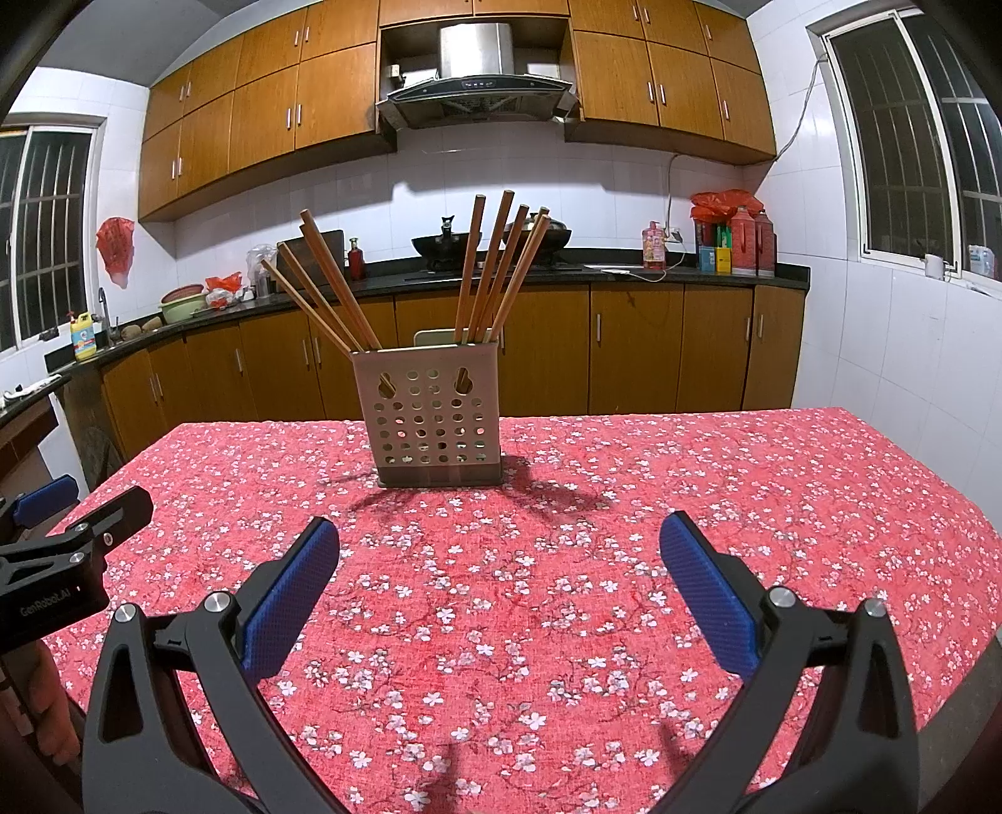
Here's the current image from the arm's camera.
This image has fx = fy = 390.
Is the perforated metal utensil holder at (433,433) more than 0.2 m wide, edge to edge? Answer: no
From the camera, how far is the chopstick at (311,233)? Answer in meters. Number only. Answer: 0.248
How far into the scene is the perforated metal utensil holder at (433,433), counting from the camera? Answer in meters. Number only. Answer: 0.359
